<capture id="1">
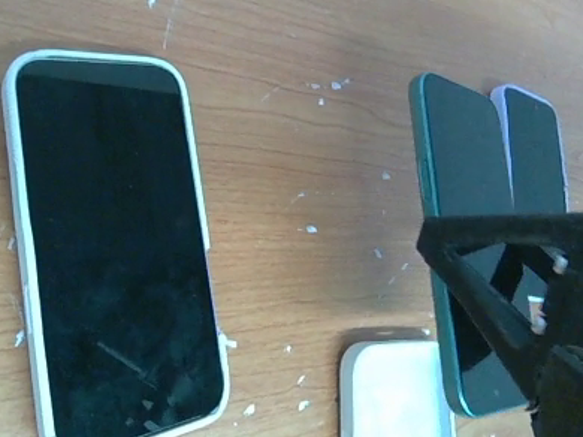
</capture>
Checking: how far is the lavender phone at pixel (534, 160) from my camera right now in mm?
427 millimetres
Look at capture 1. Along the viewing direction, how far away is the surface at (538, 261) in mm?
283 millimetres
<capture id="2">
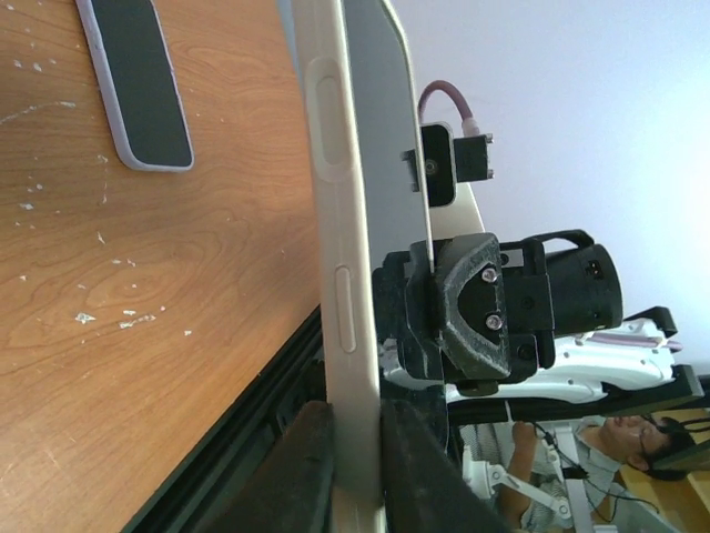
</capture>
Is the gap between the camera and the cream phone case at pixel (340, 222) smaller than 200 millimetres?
yes
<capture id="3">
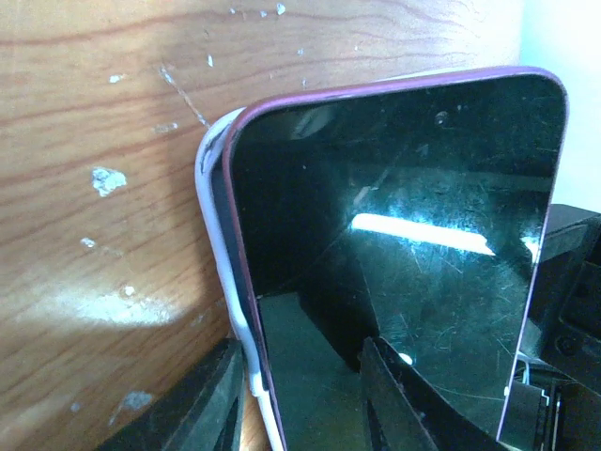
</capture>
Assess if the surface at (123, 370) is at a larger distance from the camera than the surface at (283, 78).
no
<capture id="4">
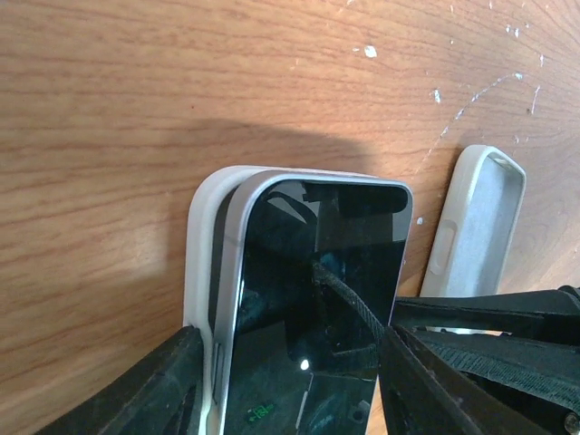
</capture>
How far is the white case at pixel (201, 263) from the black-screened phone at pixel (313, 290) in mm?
32 millimetres
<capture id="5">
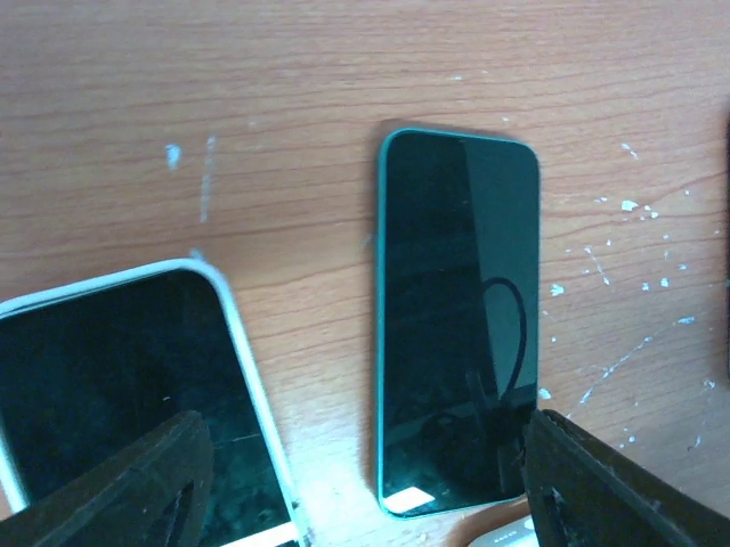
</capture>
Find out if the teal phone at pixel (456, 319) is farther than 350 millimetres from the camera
no
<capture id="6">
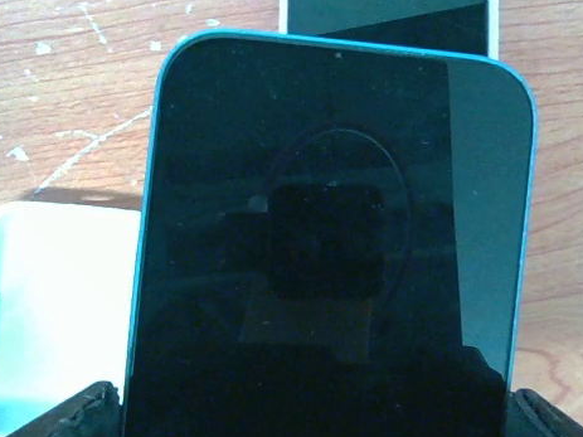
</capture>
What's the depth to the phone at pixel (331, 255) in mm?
90 millimetres
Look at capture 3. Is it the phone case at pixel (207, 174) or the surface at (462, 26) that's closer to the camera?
the phone case at pixel (207, 174)
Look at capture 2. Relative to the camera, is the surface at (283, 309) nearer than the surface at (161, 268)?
no
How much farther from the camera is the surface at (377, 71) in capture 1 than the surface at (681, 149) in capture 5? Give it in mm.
135 millimetres
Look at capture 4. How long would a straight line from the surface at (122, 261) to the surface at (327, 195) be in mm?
54 millimetres
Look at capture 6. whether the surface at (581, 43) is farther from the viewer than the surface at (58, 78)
no
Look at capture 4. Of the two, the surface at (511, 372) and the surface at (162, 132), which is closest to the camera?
the surface at (162, 132)
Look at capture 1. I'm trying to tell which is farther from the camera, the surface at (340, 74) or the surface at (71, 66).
the surface at (340, 74)
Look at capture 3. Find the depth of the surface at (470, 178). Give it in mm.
88 millimetres
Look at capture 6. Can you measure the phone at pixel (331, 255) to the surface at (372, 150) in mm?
20 millimetres
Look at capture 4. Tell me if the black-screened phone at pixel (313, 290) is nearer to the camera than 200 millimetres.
yes
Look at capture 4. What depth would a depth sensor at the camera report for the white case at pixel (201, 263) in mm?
89 millimetres
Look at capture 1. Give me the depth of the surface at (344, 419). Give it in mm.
295 millimetres
